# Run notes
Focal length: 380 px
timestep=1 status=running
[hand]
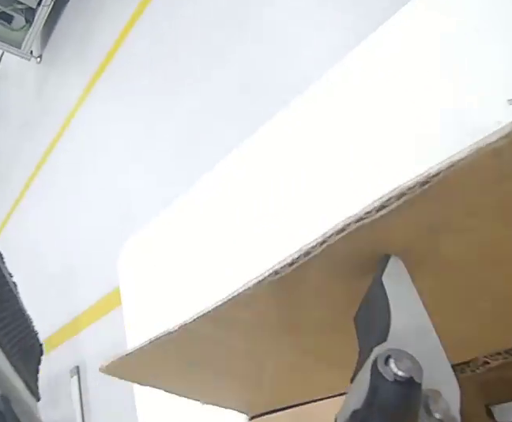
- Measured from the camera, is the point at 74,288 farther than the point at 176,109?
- Yes.
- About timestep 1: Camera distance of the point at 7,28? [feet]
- Approx. 9.4 ft.
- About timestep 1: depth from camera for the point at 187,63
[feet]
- Approx. 5.6 ft.
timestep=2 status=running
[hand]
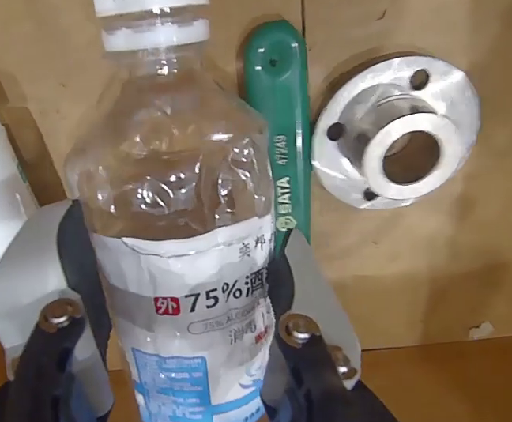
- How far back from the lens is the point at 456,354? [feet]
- Approx. 0.7 ft.
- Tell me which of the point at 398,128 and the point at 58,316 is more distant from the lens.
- The point at 398,128.
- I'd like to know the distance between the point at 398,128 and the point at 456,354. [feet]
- Approx. 0.5 ft.
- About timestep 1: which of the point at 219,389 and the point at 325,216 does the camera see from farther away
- The point at 325,216.
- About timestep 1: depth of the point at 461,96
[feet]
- Approx. 1.2 ft.
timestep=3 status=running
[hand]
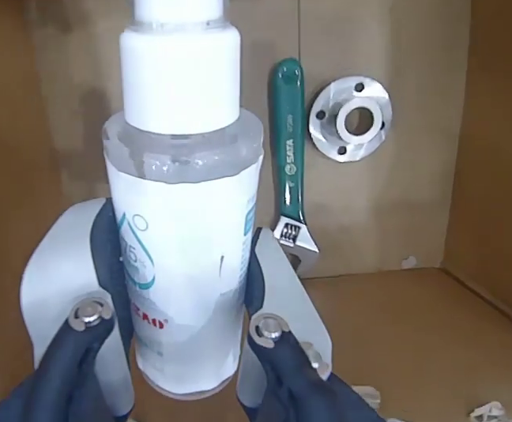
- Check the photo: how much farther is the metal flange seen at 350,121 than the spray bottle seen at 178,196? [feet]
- Approx. 0.6 ft.
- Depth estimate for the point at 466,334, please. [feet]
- Approx. 0.8 ft.
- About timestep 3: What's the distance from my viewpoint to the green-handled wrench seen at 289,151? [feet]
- Approx. 0.9 ft.
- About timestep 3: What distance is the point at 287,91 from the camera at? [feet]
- Approx. 0.9 ft.
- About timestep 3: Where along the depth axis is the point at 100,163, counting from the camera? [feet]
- Approx. 0.9 ft.
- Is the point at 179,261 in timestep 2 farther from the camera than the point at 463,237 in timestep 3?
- No.
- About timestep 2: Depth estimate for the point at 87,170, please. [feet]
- Approx. 0.3 ft.
